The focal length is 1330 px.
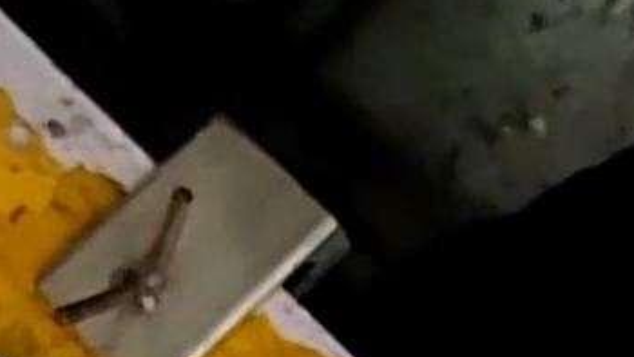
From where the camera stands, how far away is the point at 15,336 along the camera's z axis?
41.5cm

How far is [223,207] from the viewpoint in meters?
0.42

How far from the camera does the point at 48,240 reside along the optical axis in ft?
1.43

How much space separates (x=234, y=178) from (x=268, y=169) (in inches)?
0.45

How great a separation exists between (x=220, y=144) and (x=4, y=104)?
0.257ft

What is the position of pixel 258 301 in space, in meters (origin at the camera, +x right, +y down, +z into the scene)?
(-0.018, 0.039, 0.415)

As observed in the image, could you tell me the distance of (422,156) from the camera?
1.09m

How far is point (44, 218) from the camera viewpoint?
437 mm

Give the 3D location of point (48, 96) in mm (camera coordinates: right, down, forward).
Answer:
(-91, -27, 448)

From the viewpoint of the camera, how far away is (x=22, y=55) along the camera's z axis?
0.45 metres

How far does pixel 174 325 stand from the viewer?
0.41m

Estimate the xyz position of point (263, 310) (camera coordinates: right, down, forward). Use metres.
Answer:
(-0.017, 0.042, 0.417)

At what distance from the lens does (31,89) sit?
0.45 metres

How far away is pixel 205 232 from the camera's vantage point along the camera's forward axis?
0.42m

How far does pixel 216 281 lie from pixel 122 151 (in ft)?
0.19
